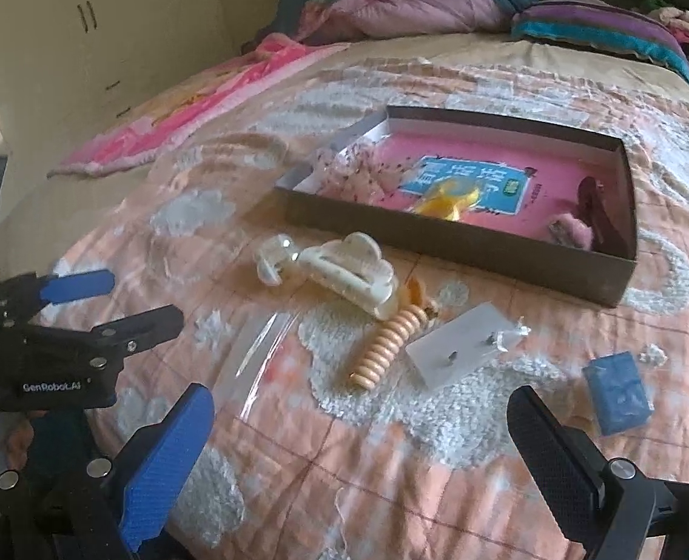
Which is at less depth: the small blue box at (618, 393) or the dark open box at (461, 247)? the small blue box
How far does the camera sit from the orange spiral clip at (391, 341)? roughly 0.219 m
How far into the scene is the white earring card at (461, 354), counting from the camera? roughly 0.214 m
